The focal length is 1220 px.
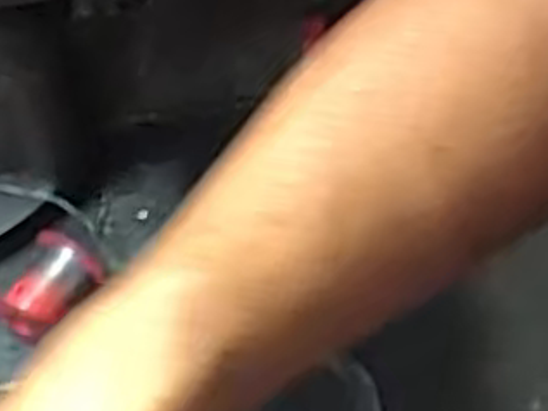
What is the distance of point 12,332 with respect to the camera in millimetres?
748

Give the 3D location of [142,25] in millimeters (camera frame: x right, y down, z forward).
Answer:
(-79, -109, 732)

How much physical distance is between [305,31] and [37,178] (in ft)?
0.638

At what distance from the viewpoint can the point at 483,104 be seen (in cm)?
36.5

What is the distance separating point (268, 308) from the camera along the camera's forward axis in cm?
33.7

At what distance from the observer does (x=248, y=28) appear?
2.466ft

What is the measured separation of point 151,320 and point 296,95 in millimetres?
88

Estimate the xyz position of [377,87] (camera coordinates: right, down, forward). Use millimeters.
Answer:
(31, -35, 365)

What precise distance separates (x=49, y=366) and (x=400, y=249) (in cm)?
11.0

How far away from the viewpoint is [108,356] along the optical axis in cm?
32.2

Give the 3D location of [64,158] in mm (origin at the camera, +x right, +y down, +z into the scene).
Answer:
(-134, -31, 779)

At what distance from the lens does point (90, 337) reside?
0.330 metres

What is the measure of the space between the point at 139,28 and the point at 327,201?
0.410 meters

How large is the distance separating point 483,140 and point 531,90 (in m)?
0.021

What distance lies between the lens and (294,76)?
38.2 centimetres

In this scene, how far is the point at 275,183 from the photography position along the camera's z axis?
13.80 inches

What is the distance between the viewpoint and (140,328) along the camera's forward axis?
32.5cm
